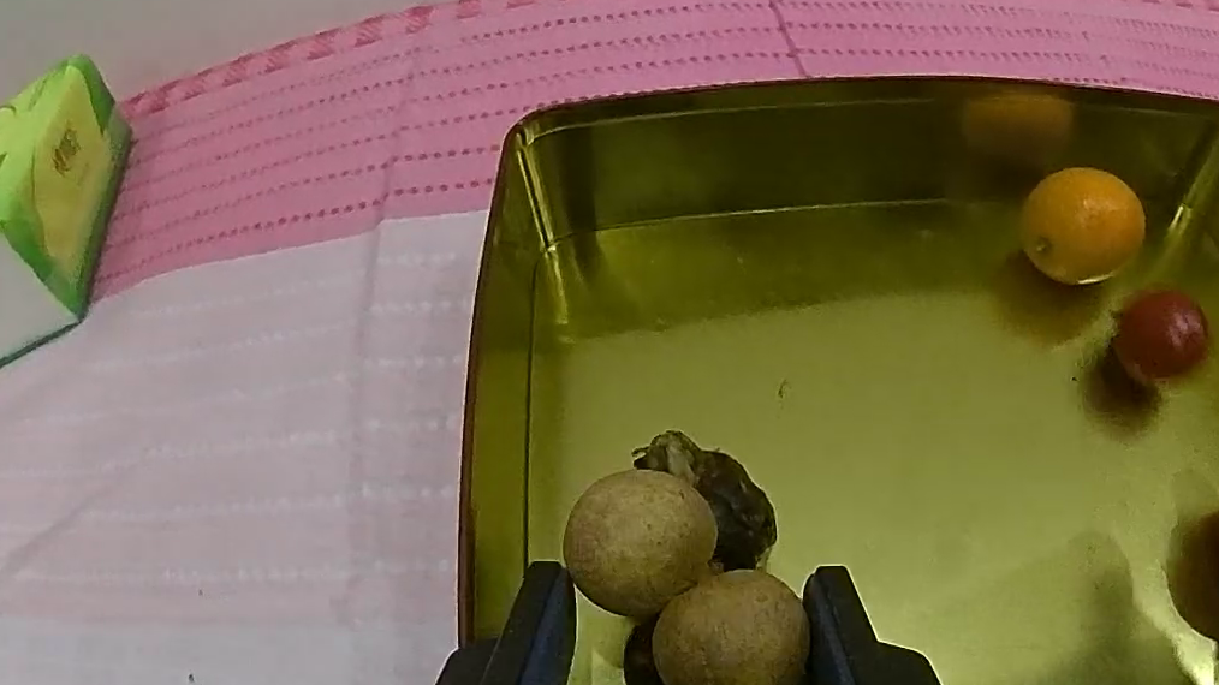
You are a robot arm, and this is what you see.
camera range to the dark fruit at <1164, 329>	16.5cm.
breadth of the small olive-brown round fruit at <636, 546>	2.4cm.
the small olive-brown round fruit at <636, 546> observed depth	11.1cm.
